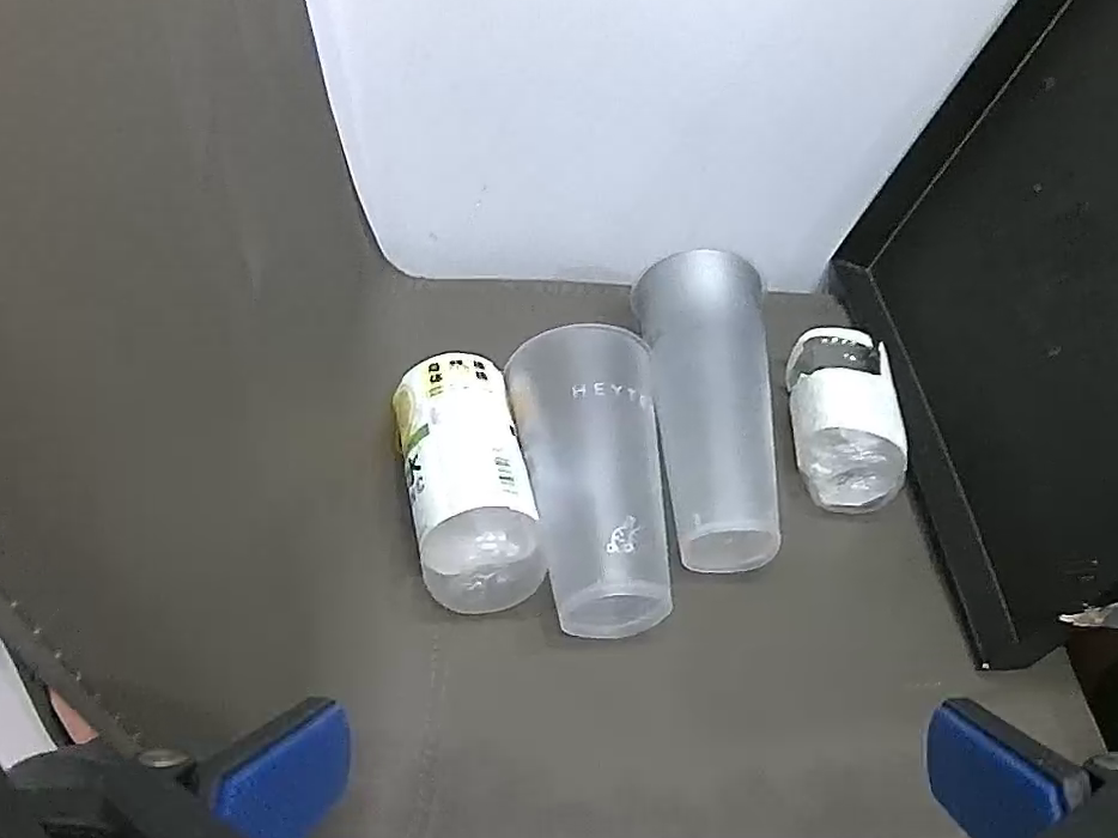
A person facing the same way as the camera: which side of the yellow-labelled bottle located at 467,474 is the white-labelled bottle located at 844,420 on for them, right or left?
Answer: right
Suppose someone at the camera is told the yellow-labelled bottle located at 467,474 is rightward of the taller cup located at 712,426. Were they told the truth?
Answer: no
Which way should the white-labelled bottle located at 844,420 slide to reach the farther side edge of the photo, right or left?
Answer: left
